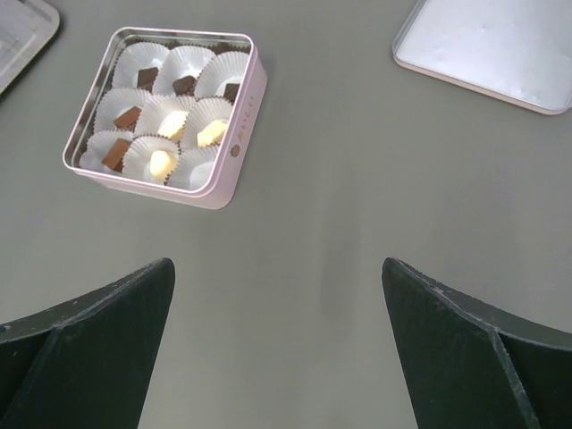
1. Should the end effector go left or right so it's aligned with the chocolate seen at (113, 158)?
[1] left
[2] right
[1] left
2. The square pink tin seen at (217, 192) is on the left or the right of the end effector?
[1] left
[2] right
[1] left
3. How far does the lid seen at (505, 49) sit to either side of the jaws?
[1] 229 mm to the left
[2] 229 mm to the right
[2] 229 mm to the right
